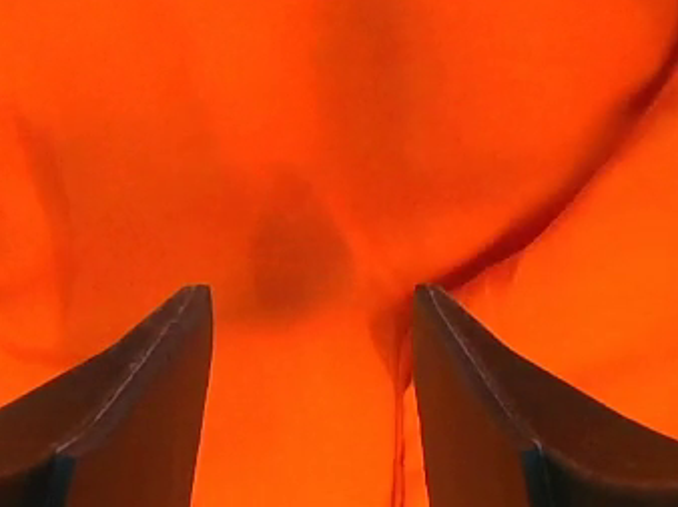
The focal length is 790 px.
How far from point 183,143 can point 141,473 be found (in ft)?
0.356

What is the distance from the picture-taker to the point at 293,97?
0.598 feet

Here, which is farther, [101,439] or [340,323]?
[340,323]

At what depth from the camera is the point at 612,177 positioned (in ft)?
0.586

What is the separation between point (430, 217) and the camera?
188 mm

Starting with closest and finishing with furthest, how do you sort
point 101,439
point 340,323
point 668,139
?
point 101,439 < point 668,139 < point 340,323

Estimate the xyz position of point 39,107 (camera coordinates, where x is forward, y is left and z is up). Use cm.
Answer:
(18.2, 7.1, 3.5)

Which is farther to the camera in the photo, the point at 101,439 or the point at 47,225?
the point at 47,225

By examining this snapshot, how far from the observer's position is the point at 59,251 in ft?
0.628

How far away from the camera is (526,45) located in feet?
0.583

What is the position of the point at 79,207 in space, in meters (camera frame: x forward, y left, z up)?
(0.190, 0.063, 0.011)

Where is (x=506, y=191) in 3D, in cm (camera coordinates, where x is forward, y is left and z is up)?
(18.7, -4.0, 1.5)

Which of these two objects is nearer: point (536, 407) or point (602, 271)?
point (536, 407)

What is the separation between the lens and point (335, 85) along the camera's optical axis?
7.14 inches

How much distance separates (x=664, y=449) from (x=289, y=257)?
126 millimetres

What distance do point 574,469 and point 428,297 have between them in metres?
0.072

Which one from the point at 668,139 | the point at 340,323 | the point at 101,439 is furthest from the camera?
the point at 340,323

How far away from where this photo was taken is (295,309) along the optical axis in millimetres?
199

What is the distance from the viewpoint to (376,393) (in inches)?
8.23

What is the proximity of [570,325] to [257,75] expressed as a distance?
95 mm

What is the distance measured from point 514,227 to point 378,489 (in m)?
0.083

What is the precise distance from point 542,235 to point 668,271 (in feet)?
0.105

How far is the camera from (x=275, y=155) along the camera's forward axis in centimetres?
18.6
